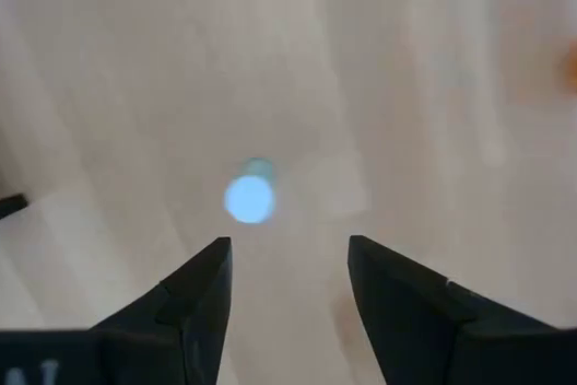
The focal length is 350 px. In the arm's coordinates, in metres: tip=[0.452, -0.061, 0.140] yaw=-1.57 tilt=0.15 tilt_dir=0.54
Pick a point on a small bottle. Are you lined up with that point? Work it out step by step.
Small bottle: pixel (250, 199)
Spot straight below the gripper: (286, 174)
Error right in the picture ≈ -0.019 m
Error up in the picture ≈ -0.002 m
Picture right, in the arm's axes = (cos(yaw), sin(yaw)) = (cos(-1.57), sin(-1.57)) = (0.001, -1.000)
Picture up, in the arm's axes = (-sin(yaw), cos(yaw)) = (1.000, 0.001)
Move = error right × picture right + error up × picture up = -0.019 × (0.001, -1.000) + (-0.002) × (1.000, 0.001) = (-0.002, 0.019) m
Goal = tip + move = (0.452, -0.061) + (-0.002, 0.019) = (0.450, -0.042) m
Length of the move = √((-0.002)² + 0.019²) = 0.019 m
Lined up (within 0.02 m)? 0.019 < 0.02, so yes
